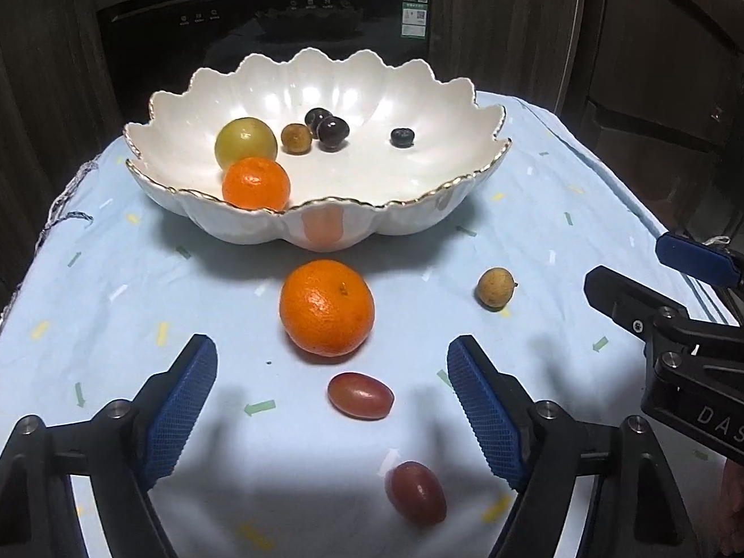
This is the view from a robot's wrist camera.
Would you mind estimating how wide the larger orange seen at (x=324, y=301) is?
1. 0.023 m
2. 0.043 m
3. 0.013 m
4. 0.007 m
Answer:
2. 0.043 m
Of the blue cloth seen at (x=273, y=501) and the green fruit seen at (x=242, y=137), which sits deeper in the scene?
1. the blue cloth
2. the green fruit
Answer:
2. the green fruit
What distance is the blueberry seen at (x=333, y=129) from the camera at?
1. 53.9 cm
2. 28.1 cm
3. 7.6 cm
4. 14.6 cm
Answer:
2. 28.1 cm
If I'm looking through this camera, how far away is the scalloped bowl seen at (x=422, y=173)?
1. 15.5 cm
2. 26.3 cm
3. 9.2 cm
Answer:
2. 26.3 cm
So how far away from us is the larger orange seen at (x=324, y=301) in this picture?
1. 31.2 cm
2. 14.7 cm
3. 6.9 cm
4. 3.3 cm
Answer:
2. 14.7 cm
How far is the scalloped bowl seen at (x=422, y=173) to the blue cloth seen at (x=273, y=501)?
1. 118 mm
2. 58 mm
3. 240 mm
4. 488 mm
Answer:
3. 240 mm
